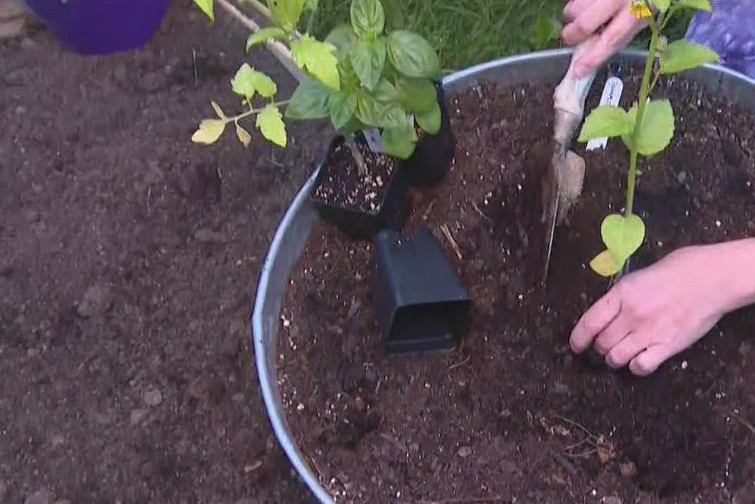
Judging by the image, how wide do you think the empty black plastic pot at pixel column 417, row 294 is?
My estimate is 2.9 inches.
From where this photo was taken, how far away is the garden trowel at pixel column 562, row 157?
Roughly 46.9 inches.
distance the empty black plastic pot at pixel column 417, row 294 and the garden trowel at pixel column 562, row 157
The distance is about 7.2 inches.
